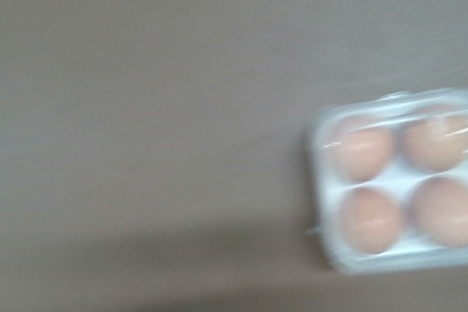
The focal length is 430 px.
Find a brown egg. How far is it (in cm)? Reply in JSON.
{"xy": [437, 141], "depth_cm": 23.8}
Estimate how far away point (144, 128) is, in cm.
31.3
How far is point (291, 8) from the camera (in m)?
0.287
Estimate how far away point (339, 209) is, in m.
0.266
